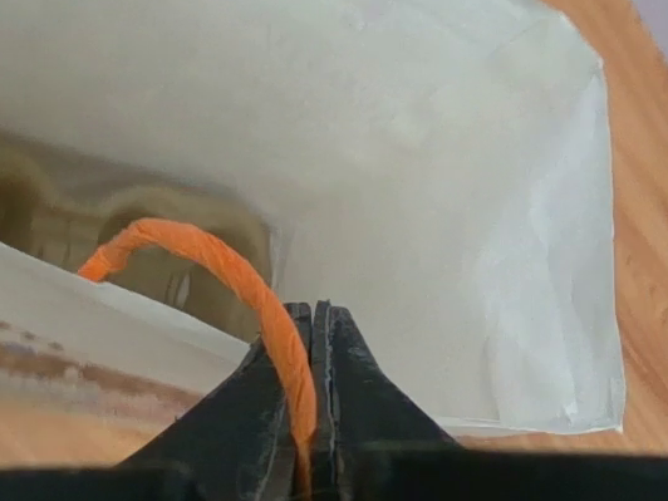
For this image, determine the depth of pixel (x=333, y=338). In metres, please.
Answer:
around 0.121 metres
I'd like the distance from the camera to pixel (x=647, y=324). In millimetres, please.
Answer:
around 648 millimetres
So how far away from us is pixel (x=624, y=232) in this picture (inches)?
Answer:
around 25.4 inches
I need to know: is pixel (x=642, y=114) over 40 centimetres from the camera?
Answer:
yes
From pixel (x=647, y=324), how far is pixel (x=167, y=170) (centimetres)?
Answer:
around 42.5 centimetres
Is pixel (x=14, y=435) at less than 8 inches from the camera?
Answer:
no
